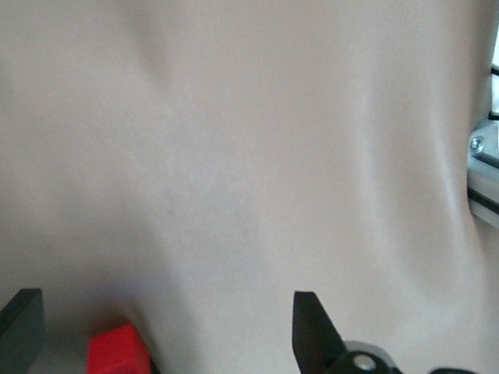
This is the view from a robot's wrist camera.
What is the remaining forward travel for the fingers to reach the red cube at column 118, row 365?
0.116m
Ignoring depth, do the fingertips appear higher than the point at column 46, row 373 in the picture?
yes
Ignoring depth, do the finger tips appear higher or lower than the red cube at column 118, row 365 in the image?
higher
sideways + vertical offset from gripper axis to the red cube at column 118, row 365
0.043m to the left / 0.091m down
